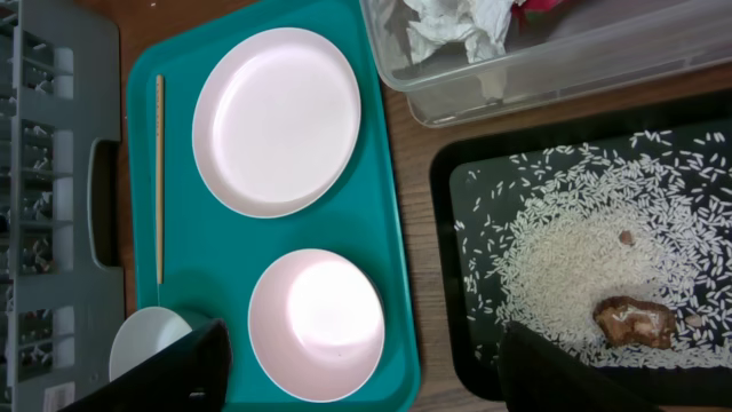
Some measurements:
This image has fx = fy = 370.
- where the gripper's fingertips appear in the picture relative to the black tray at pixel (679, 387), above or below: above
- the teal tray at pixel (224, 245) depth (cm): 38.7
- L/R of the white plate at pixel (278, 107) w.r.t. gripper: left
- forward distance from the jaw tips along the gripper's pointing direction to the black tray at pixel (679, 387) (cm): 10.6
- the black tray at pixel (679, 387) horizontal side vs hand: right
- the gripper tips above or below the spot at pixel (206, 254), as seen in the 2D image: below
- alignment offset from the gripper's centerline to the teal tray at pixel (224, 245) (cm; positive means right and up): [-14.6, -12.8]
